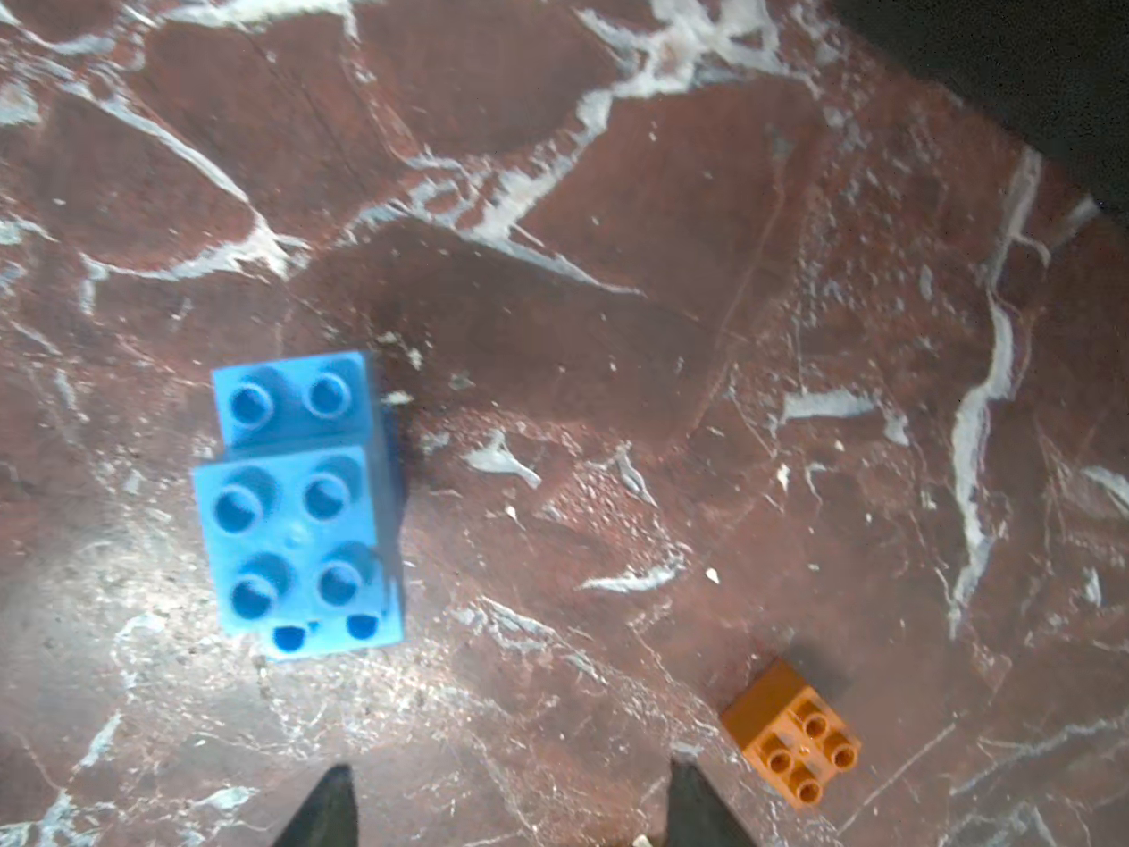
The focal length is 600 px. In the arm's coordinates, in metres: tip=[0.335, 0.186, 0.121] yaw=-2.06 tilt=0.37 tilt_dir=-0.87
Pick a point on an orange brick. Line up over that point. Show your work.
Orange brick: pixel (800, 745)
Spot straight below the gripper: (466, 572)
Gap right in the picture: about 0.113 m
Gap up in the picture: about -0.055 m
Picture right, in the arm's axes = (cos(yaw), sin(yaw)) = (cos(-2.06), sin(-2.06)) = (-0.470, -0.883)
Picture up, in the arm's axes = (-sin(yaw), cos(yaw)) = (0.883, -0.470)
Move = gap right * picture right + gap up * picture up = 0.113 * (-0.470, -0.883) + (-0.055) * (0.883, -0.470) = (-0.102, -0.074) m
Goal = tip + move = (0.335, 0.186) + (-0.102, -0.074) = (0.233, 0.112) m
Distance to move = sqrt((-0.102)^2 + (-0.074)^2) = 0.126 m
Already lined up (within 0.02 m)? 0.126 >= 0.02, so no
